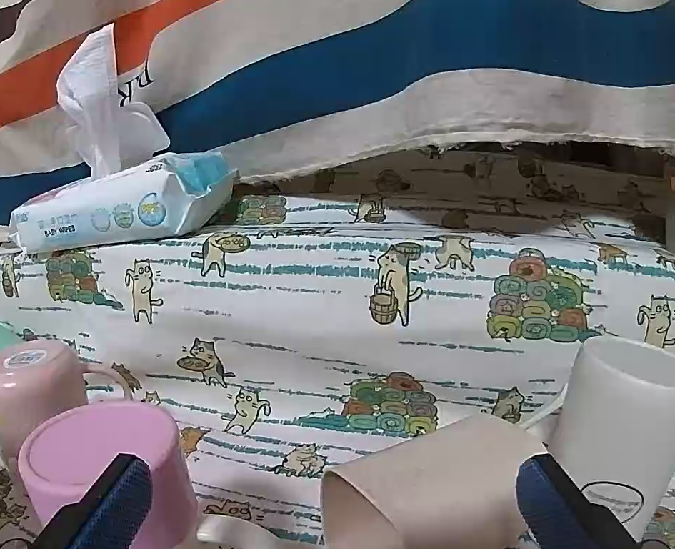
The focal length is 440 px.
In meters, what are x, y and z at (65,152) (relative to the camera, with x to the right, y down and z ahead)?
(-0.304, -0.147, 0.415)

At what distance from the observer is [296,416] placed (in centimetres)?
34.2

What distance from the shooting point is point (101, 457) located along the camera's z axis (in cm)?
12.3

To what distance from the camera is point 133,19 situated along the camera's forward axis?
0.370m

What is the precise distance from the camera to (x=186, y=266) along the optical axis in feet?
1.055

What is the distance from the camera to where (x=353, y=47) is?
310 mm

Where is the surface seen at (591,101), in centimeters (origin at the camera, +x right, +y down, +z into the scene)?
(18.3, -13.2, 26.5)

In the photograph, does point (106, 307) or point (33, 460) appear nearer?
point (33, 460)

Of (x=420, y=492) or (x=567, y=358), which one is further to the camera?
(x=567, y=358)

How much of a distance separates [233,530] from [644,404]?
0.609ft

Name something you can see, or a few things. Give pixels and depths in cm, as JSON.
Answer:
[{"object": "white cup", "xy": [626, 419], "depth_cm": 15.9}, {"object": "beige cup", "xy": [423, 520], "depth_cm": 15.1}]

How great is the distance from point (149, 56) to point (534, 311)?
1.333ft

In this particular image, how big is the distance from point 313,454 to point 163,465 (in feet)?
0.622

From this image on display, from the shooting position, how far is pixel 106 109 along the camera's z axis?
0.328m

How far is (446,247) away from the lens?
288 millimetres

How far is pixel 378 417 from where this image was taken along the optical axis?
32.9 cm

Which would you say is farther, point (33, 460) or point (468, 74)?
point (468, 74)

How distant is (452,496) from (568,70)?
27.0 cm
